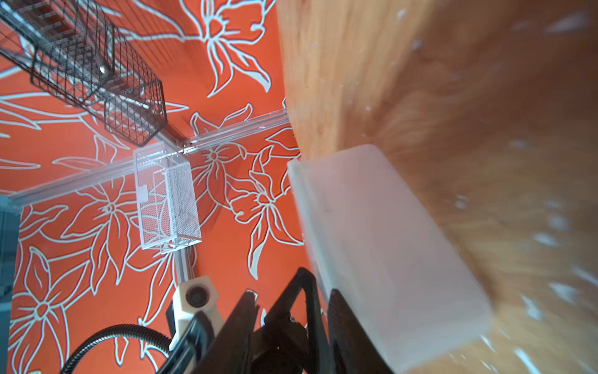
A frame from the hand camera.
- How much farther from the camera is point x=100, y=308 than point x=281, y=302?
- around 38.8 cm
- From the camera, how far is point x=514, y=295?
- around 8.9 cm
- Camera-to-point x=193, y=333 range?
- around 12.9 cm
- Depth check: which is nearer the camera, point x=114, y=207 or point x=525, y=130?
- point x=525, y=130
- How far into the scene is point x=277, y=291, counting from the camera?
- around 59.2 cm
